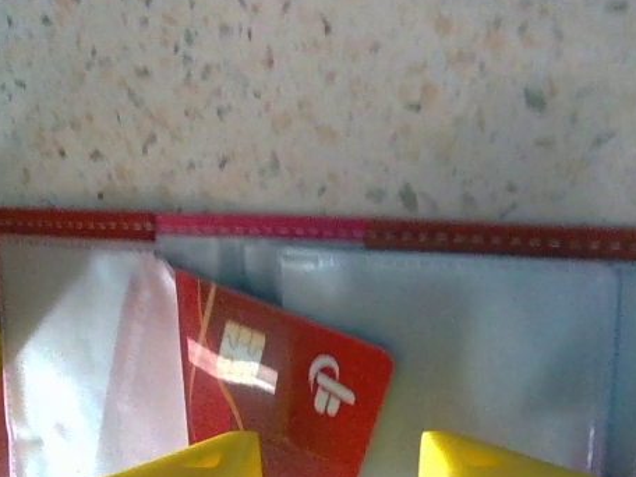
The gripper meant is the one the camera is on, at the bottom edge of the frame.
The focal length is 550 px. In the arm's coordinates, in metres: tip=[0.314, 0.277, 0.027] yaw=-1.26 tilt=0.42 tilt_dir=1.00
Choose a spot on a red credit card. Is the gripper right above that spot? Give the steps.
Red credit card: at (271, 374)
Spot straight below the gripper: (356, 427)
Offset right in the image ≈ -0.017 m
Offset up in the image ≈ 0.009 m
Image right, in the arm's axes = (cos(yaw), sin(yaw)) = (cos(-1.26), sin(-1.26)) = (0.306, -0.952)
Image up, in the arm's axes = (-sin(yaw), cos(yaw)) = (0.952, 0.306)
Move = offset right × image right + offset up × image up = -0.017 × (0.306, -0.952) + 0.009 × (0.952, 0.306) = (0.003, 0.019) m
Goal = tip + move = (0.314, 0.277) + (0.003, 0.019) = (0.317, 0.296) m
Distance to move = √(0.003² + 0.019²) = 0.019 m
Lined up (within 0.02 m)? 0.019 < 0.02, so yes
